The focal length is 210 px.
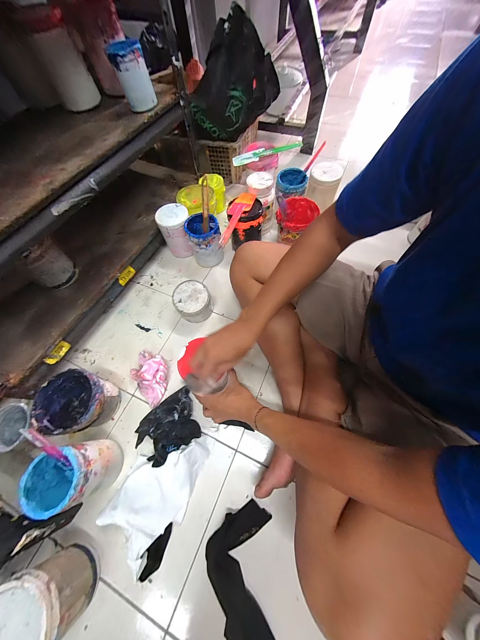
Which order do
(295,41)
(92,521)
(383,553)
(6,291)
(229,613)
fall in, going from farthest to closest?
(295,41) → (6,291) → (92,521) → (229,613) → (383,553)

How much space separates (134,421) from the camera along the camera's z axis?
1.696ft

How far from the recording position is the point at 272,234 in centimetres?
77.3

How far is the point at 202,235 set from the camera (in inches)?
22.95

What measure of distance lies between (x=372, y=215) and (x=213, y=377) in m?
0.351

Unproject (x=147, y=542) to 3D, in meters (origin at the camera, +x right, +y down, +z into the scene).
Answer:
(-0.176, 0.425, 0.391)

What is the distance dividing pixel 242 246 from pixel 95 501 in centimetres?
66.1

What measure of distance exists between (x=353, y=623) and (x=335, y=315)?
0.407 metres

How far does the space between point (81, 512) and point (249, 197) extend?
0.896m

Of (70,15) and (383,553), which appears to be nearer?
(383,553)

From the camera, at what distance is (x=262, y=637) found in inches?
14.24

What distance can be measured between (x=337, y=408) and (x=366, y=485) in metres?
0.174

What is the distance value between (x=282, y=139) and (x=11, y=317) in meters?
1.313

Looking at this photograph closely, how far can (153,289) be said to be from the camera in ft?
2.260

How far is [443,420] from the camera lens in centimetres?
31.7

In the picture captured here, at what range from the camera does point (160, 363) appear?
1.750ft

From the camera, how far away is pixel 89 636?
0.366 metres

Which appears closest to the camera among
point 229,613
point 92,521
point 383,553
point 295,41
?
point 383,553

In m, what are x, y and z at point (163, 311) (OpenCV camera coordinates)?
(-0.242, -0.028, 0.647)

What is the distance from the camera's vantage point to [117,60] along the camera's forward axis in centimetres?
44.3

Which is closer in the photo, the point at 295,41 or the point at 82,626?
the point at 82,626

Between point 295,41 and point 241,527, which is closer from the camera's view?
point 241,527

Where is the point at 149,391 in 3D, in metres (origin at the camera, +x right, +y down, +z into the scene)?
(-0.232, 0.184, 0.527)
